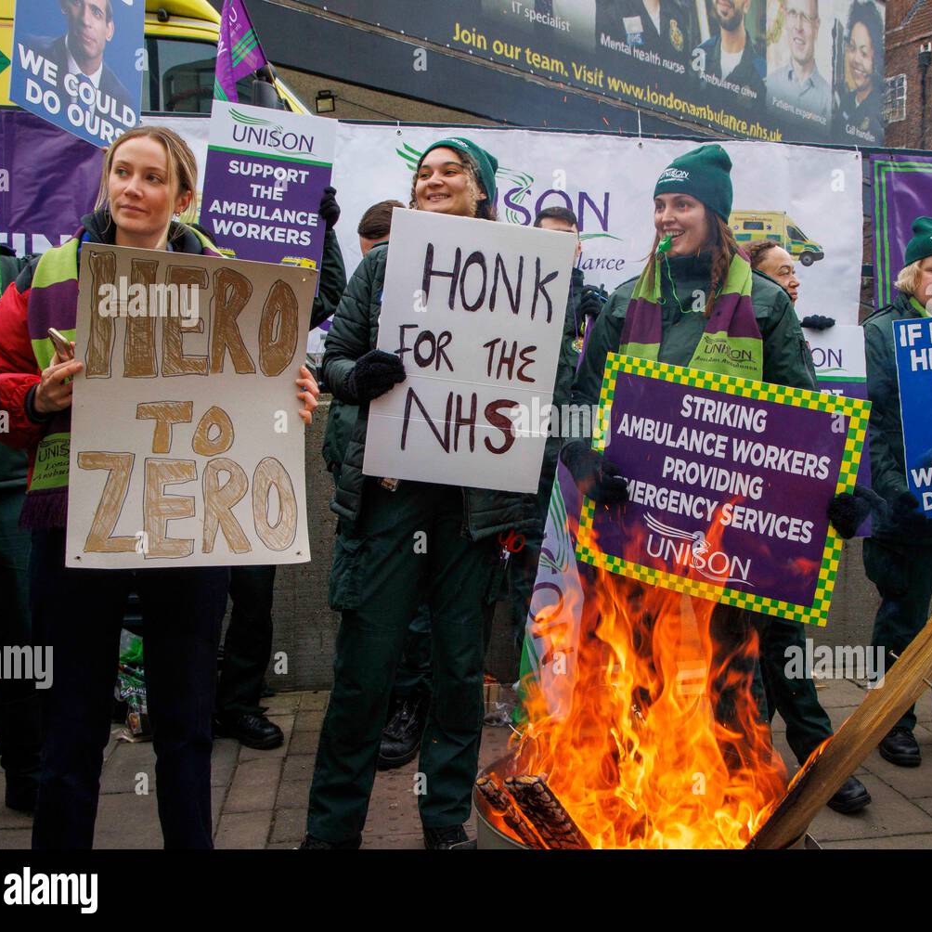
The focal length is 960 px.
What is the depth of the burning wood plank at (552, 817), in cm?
225.2
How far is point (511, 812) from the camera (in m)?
2.287
